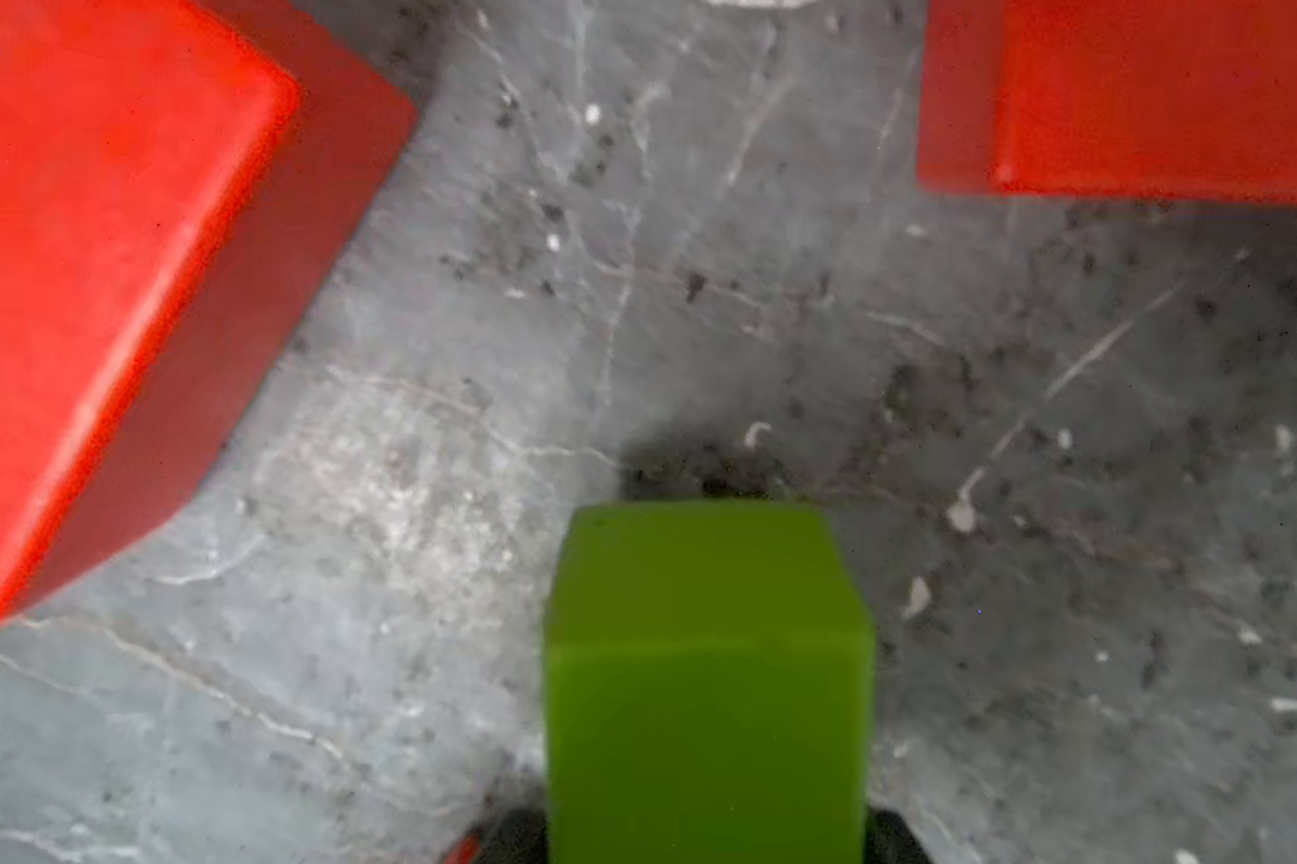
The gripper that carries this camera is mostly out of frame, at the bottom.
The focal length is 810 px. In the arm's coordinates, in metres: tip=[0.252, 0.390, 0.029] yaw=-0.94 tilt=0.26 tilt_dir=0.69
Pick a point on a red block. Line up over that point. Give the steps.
Red block: pixel (118, 156)
Spot straight below the gripper: (722, 846)
Error right in the picture ≈ -0.050 m
Error up in the picture ≈ 0.072 m
Picture right, in the arm's axes = (cos(yaw), sin(yaw)) = (cos(-0.94), sin(-0.94)) = (0.590, -0.808)
Picture up, in the arm's axes = (-sin(yaw), cos(yaw)) = (0.808, 0.590)
Move = error right · picture right + error up · picture up = -0.050 · (0.590, -0.808) + 0.072 · (0.808, 0.590) = (0.029, 0.083) m
Goal = tip + move = (0.252, 0.390) + (0.029, 0.083) = (0.281, 0.473) m
Distance to move = √(0.029² + 0.083²) = 0.088 m
Already lined up (within 0.02 m)? 0.088 ≥ 0.02, so no
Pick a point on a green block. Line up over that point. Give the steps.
Green block: pixel (709, 631)
Spot straight below the gripper: (722, 846)
Error right in the picture ≈ 0.000 m
Error up in the picture ≈ 0.034 m
Picture right, in the arm's axes = (cos(yaw), sin(yaw)) = (cos(-0.94), sin(-0.94)) = (0.590, -0.808)
Picture up, in the arm's axes = (-sin(yaw), cos(yaw)) = (0.808, 0.590)
Move = error right · picture right + error up · picture up = 0.000 · (0.590, -0.808) + 0.034 · (0.808, 0.590) = (0.027, 0.020) m
Goal = tip + move = (0.252, 0.390) + (0.027, 0.020) = (0.279, 0.410) m
Distance to move = √(0.027² + 0.020²) = 0.034 m
Already lined up (within 0.02 m)? 0.034 ≥ 0.02, so no
